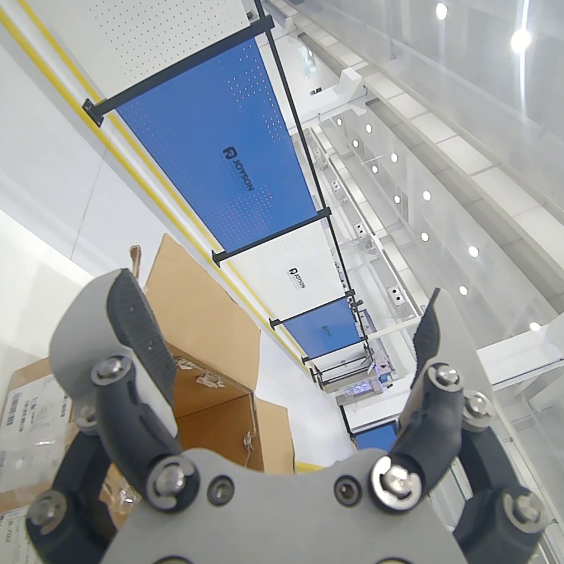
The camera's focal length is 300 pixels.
In the real world, the longest dimension of the blue board at (212,126) is about 135 centimetres.
